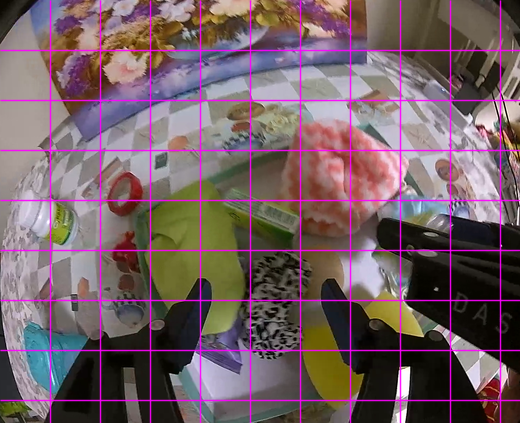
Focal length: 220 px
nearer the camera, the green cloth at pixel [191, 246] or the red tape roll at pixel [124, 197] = green cloth
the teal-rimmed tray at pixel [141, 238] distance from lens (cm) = 19.7
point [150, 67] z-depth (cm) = 26.8
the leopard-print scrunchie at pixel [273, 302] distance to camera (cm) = 14.9
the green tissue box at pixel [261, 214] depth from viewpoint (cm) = 16.8
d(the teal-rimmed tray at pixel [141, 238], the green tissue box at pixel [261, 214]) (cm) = 12.9
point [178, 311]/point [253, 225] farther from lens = point [253, 225]
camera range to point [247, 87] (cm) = 30.6
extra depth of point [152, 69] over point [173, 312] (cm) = 19.2
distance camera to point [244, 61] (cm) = 30.3
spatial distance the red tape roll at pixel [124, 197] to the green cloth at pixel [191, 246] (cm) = 14.9
